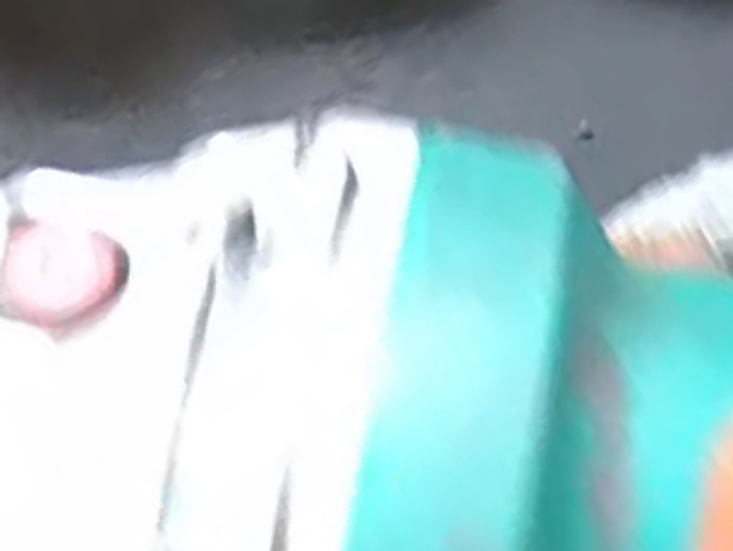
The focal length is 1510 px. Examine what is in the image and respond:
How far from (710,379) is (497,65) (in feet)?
1.437

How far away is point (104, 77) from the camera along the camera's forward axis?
56.5 cm

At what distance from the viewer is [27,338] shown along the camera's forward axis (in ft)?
0.571

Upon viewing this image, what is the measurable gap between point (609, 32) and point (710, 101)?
0.053 metres

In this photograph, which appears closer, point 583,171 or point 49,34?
point 49,34

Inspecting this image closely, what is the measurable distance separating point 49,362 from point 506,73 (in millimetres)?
433

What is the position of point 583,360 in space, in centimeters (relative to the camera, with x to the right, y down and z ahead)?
(2.2, 0.9, 15.5)

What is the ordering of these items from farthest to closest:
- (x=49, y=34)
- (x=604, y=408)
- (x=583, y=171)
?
(x=583, y=171), (x=49, y=34), (x=604, y=408)

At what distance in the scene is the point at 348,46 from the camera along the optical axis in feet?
1.872

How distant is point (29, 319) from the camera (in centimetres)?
17.5

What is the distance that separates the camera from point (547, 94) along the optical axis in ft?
1.950

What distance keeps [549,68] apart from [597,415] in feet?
1.471

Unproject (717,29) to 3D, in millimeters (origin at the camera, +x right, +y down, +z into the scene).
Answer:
(135, -95, 581)

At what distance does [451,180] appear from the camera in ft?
0.536

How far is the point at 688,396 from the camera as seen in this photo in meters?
0.156

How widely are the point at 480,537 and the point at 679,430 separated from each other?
0.024 meters

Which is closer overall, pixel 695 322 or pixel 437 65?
pixel 695 322

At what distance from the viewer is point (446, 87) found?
585mm

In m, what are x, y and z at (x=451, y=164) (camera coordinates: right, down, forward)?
(0.009, -0.012, 0.164)

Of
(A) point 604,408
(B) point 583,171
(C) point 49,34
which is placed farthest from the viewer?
(B) point 583,171

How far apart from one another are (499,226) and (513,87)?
1.433 feet

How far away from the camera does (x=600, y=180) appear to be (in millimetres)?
620
